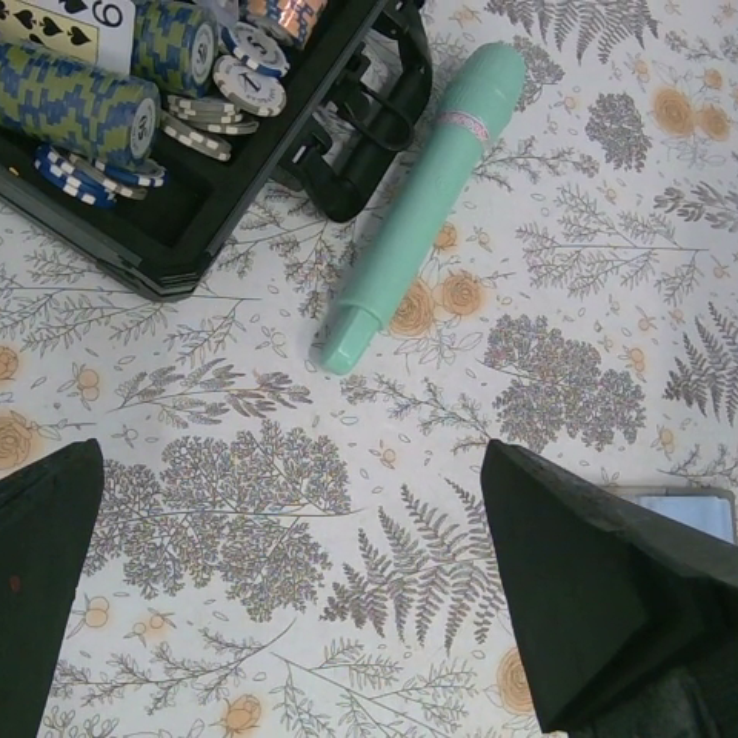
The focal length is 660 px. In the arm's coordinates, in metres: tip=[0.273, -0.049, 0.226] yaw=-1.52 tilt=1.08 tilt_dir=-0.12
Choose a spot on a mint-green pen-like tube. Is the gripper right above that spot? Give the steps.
Mint-green pen-like tube: pixel (482, 96)
Going straight down, the gripper lands at: (177, 482)
Offset right in the picture ≈ 0.169 m
Offset up in the picture ≈ 0.235 m
Picture right, in the arm's axes = (cos(yaw), sin(yaw)) = (cos(-1.52), sin(-1.52)) = (0.051, -0.999)
Picture up, in the arm's axes = (-sin(yaw), cos(yaw)) = (0.999, 0.051)
Move = offset right × picture right + offset up × picture up = 0.169 × (0.051, -0.999) + 0.235 × (0.999, 0.051) = (0.243, -0.157) m
Target = tip + move = (0.273, -0.049) + (0.243, -0.157) = (0.516, -0.206) m
Distance to move = √(0.243² + (-0.157)²) = 0.289 m
Lined up (within 0.02 m)? 0.289 ≥ 0.02, so no
